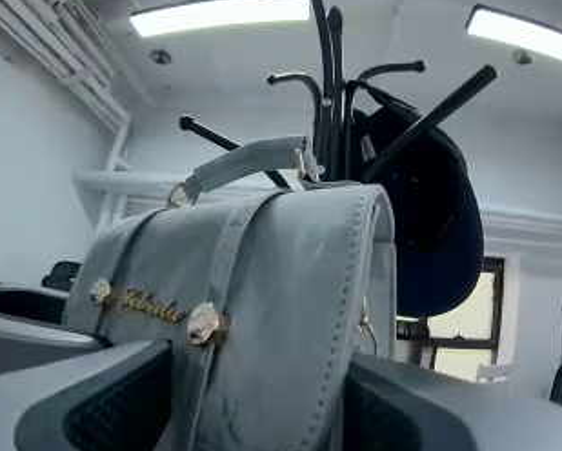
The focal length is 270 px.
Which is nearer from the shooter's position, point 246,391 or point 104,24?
point 246,391

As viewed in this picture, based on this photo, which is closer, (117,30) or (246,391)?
(246,391)

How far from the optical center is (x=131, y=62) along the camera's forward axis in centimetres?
237.5

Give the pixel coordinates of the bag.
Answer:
(262, 359)

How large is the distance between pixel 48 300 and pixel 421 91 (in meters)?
2.923

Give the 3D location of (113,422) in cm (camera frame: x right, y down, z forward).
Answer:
(-4.2, 5.2, 5.4)

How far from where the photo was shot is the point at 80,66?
1780 mm

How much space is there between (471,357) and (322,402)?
3.166 metres

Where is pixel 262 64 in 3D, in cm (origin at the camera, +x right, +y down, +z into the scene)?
(-14.5, -152.8, 238.0)

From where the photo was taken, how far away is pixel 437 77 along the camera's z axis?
210.6 centimetres

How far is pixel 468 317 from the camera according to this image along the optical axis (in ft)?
8.024

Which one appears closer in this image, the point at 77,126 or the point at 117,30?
the point at 117,30

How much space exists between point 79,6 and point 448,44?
2.946 metres

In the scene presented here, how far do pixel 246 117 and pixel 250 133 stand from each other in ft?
0.712

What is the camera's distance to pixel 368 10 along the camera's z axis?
1.638 m

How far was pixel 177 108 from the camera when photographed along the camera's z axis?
9.435ft

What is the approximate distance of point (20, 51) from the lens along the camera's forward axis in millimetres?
1512

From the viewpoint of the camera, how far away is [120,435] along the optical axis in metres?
0.057
